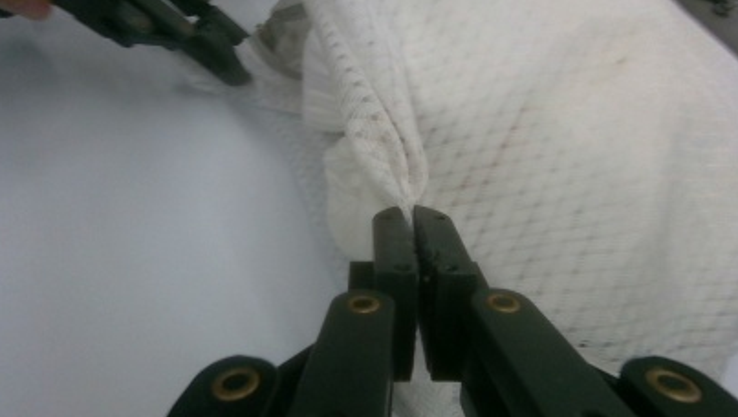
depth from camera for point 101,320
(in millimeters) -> 189 millimeters
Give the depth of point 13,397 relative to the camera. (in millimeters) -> 171 millimeters
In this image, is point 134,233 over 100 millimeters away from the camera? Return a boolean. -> True
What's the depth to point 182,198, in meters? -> 0.221 meters
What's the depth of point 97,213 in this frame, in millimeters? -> 211 millimeters
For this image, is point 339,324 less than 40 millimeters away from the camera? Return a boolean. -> False
